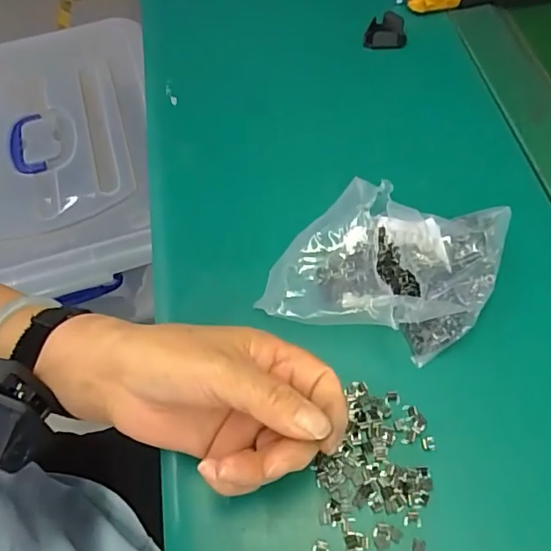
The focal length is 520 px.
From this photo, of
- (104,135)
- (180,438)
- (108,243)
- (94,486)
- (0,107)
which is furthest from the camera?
(0,107)

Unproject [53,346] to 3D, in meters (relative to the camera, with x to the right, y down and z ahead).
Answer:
(-0.119, 0.038, 0.279)

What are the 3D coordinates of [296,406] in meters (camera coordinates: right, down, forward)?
(0.010, 0.062, 0.246)

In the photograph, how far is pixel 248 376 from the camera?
249 millimetres

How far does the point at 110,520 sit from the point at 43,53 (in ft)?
3.315

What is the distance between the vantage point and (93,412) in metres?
0.279

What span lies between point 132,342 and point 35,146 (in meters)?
0.826

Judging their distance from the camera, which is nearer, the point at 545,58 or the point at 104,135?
the point at 545,58

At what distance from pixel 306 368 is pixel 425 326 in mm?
101

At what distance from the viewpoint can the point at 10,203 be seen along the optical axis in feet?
2.950

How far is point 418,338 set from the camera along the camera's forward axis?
33.2 cm

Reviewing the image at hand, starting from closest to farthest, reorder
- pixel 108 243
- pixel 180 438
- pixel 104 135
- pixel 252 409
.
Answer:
1. pixel 252 409
2. pixel 180 438
3. pixel 108 243
4. pixel 104 135

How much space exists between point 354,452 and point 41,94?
1040mm

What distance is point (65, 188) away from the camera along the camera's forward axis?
0.905 m

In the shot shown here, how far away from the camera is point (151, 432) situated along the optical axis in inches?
10.67

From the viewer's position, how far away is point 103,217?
0.871 meters

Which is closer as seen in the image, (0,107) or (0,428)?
(0,428)

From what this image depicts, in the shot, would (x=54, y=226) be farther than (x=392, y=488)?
Yes

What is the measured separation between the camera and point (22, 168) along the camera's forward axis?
929 mm

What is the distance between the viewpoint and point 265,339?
0.905 feet

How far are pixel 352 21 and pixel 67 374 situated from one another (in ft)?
2.505

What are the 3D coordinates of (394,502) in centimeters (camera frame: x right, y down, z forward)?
(6.6, 12.6, 29.0)

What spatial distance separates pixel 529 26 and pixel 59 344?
56.0cm
